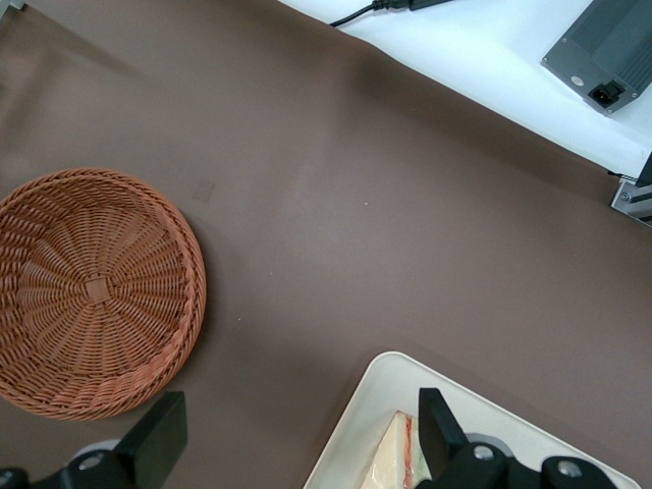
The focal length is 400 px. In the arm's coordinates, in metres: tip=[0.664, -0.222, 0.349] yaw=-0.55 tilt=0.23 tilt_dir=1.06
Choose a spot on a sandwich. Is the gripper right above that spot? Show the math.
Sandwich: at (392, 464)
Going straight down, the gripper lands at: (321, 306)
Offset right in the image: about 0.087 m
Offset up in the image: about -0.197 m
Image right, in the arm's axes = (cos(yaw), sin(yaw)) = (cos(-0.55), sin(-0.55)) = (0.853, -0.523)
Image up, in the arm's axes = (-sin(yaw), cos(yaw)) = (0.523, 0.853)
Move = offset right * image right + offset up * image up = 0.087 * (0.853, -0.523) + (-0.197) * (0.523, 0.853) = (-0.029, -0.214) m
Goal = tip + move = (0.664, -0.222) + (-0.029, -0.214) = (0.635, -0.436) m
Distance to move = sqrt((-0.029)^2 + (-0.214)^2) = 0.216 m
Lined up (within 0.02 m)? 0.216 >= 0.02, so no
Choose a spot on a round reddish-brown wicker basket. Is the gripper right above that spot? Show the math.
Round reddish-brown wicker basket: at (92, 290)
Going straight down, the gripper lands at: (321, 306)
Offset right in the image: about -0.292 m
Offset up in the image: about 0.025 m
Image right, in the arm's axes = (cos(yaw), sin(yaw)) = (cos(-0.55), sin(-0.55)) = (0.853, -0.523)
Image up, in the arm's axes = (-sin(yaw), cos(yaw)) = (0.523, 0.853)
Move = offset right * image right + offset up * image up = -0.292 * (0.853, -0.523) + 0.025 * (0.523, 0.853) = (-0.236, 0.174) m
Goal = tip + move = (0.664, -0.222) + (-0.236, 0.174) = (0.428, -0.048) m
Distance to move = sqrt((-0.236)^2 + 0.174^2) = 0.293 m
Lined up (within 0.02 m)? 0.293 >= 0.02, so no
